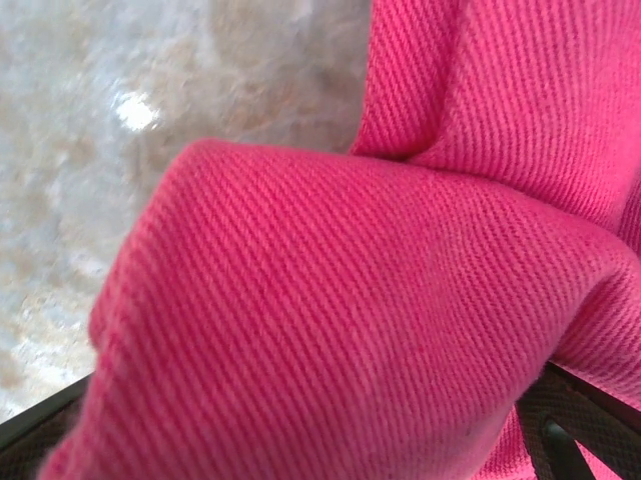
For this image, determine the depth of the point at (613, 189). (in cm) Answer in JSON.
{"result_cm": 8.4}
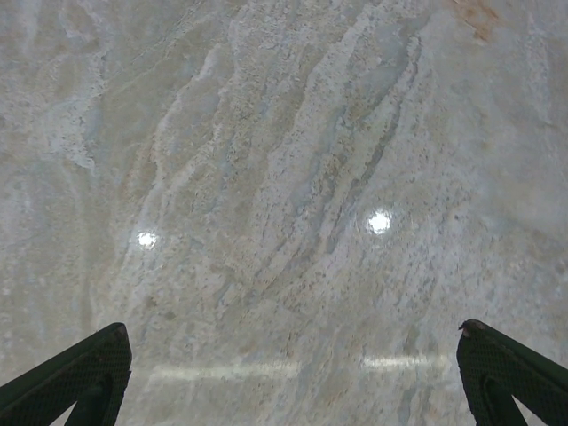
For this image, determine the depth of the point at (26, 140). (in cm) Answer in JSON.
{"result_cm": 21.5}
